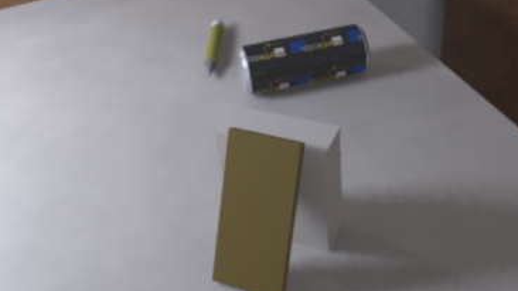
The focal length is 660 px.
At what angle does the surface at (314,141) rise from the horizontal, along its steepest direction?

0 deg

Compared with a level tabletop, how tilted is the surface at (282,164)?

62 deg

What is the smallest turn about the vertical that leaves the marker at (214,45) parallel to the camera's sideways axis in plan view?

88 deg

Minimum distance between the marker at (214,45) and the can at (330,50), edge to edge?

35 millimetres

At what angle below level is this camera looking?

39 deg

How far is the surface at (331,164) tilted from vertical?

0 deg

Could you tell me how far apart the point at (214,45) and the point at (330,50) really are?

153 millimetres

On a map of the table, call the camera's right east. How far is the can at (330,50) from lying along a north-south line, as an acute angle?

82 deg

